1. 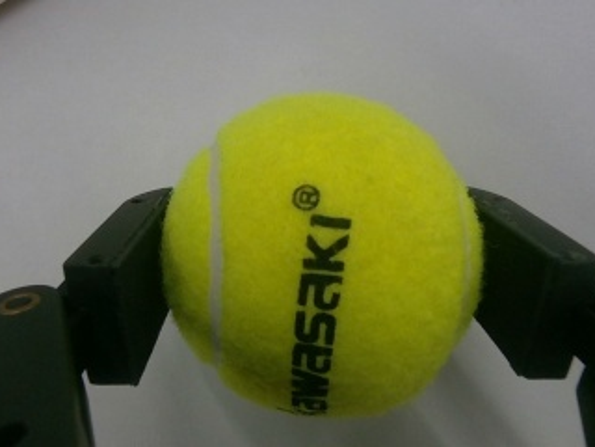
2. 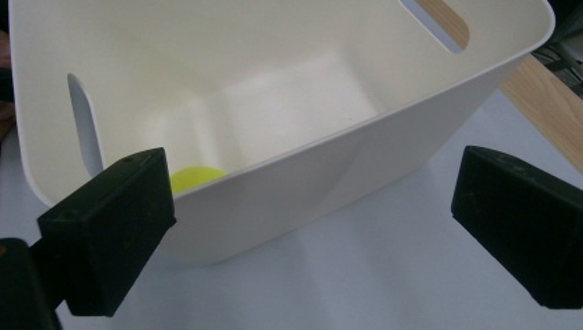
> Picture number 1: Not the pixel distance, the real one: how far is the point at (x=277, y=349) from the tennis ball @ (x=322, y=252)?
approx 0.8 inches
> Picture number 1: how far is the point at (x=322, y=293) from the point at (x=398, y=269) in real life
~0.5 inches
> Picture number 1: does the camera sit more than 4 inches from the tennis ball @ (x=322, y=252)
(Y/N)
N.
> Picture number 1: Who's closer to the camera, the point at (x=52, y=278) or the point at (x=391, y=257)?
I'd say the point at (x=391, y=257).
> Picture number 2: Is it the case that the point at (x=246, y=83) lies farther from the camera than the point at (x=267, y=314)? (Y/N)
Y.
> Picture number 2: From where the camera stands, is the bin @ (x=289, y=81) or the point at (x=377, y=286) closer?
The point at (x=377, y=286) is in front.
